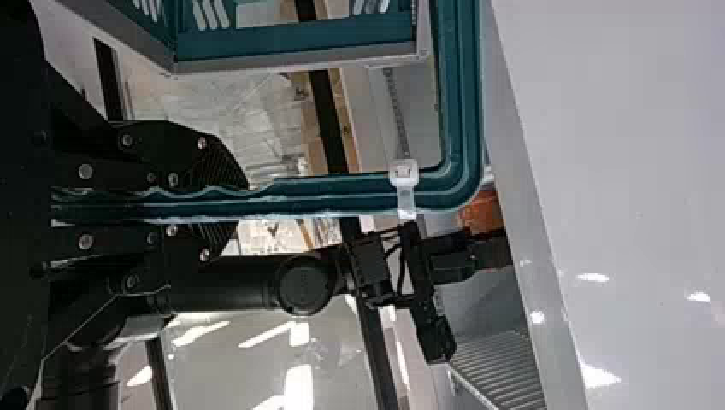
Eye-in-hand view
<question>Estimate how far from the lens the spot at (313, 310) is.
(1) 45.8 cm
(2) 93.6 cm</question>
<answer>1</answer>
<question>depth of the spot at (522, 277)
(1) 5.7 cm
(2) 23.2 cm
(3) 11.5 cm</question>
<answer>2</answer>
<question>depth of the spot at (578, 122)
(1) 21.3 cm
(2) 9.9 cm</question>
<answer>1</answer>
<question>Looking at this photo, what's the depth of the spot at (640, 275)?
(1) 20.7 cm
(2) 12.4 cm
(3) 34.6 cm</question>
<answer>1</answer>
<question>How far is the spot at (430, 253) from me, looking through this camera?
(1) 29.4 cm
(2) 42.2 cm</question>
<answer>2</answer>
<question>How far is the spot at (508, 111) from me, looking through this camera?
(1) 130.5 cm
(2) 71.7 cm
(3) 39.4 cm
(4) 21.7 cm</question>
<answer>4</answer>
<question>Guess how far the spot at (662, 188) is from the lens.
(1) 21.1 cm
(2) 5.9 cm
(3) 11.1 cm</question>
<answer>1</answer>
